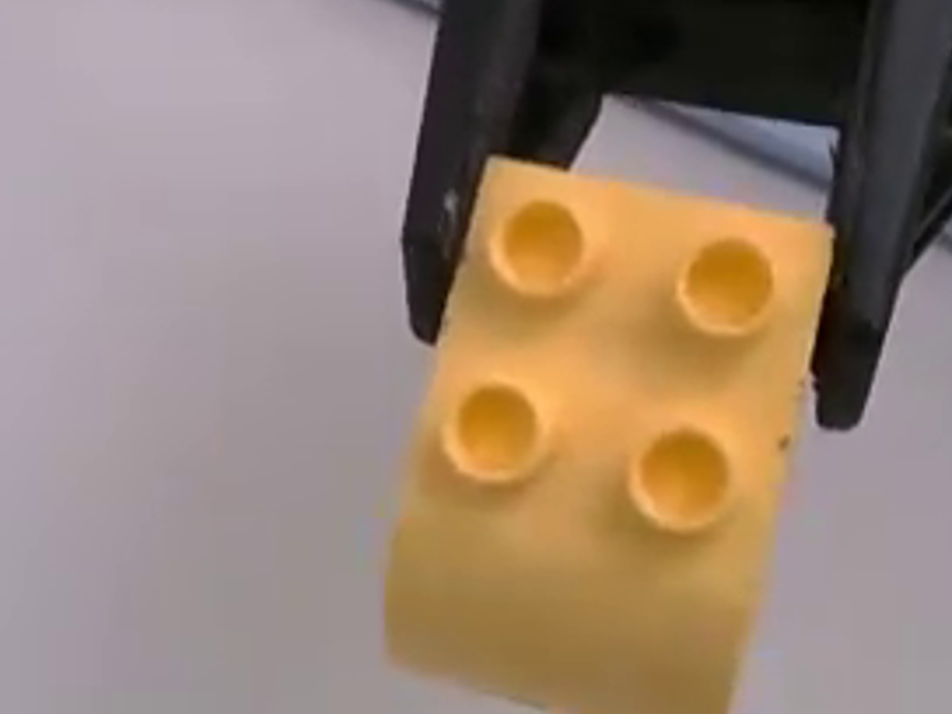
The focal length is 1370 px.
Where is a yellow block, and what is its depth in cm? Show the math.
Pixel: (614, 449)
Endpoints: (545, 708), (659, 192)
Size in pixels = √((659 - 545)² + (708 - 192)²) = 528 px
Actual size ≈ 4.6 cm
Distance = focal length · actual size / size in pixels = 1370 · 4.6 / 528 = 11.9 cm
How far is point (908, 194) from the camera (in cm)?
11.6
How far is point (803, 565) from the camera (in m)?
0.392
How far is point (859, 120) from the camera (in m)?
0.120
